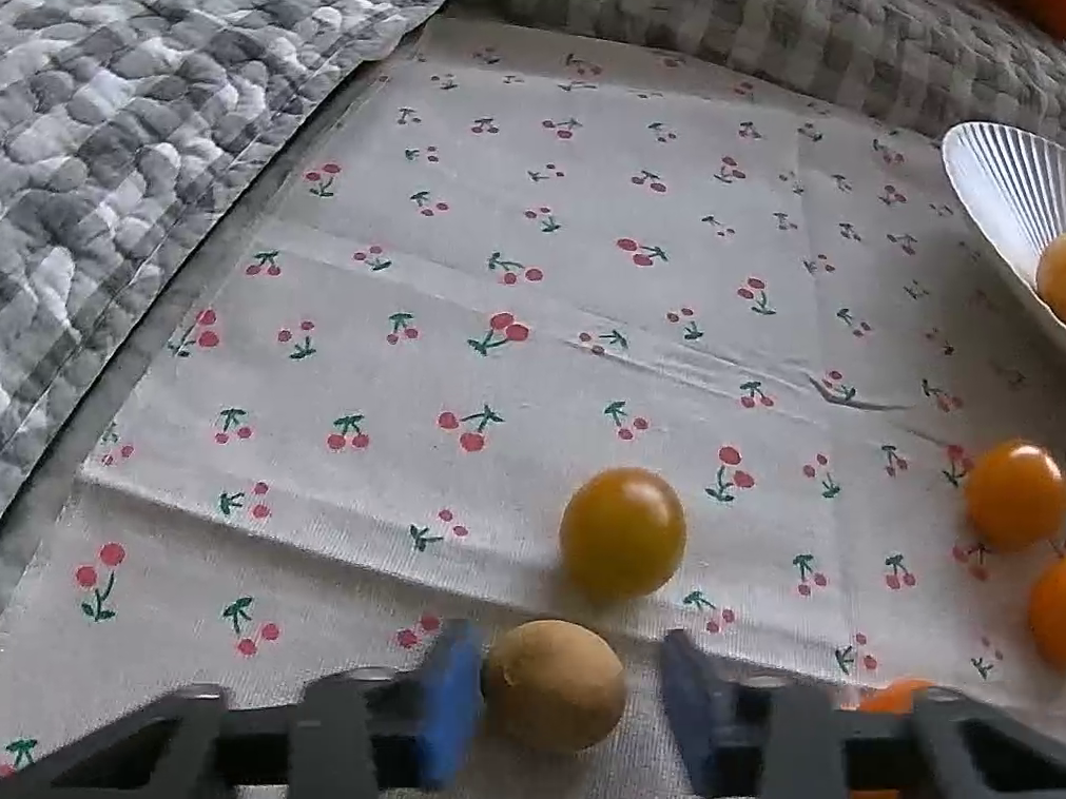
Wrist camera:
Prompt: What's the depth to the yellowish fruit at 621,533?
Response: From the viewpoint of this photo, the yellowish fruit at 621,533 is 16.9 cm away.

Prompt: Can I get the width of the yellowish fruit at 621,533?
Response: The breadth of the yellowish fruit at 621,533 is about 2.9 cm.

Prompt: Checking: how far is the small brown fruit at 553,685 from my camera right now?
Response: The estimated depth of the small brown fruit at 553,685 from the camera is 14.8 cm.

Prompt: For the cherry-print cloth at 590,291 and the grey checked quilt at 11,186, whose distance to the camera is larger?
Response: Of the cherry-print cloth at 590,291 and the grey checked quilt at 11,186, the more distant from the viewpoint is the cherry-print cloth.

